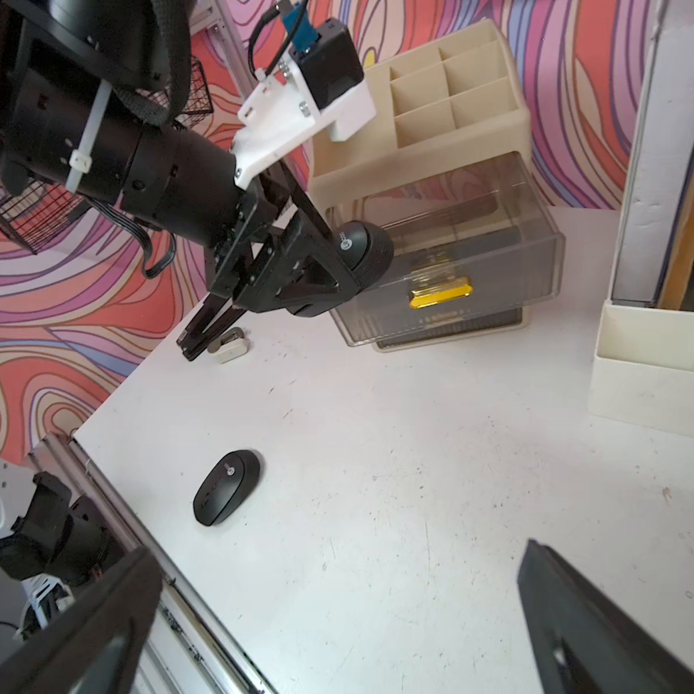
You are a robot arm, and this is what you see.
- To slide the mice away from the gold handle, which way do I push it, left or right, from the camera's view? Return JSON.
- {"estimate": "left"}
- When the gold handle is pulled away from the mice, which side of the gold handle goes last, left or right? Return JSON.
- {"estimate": "left"}
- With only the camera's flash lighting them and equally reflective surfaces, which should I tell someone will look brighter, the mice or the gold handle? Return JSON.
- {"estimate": "the gold handle"}
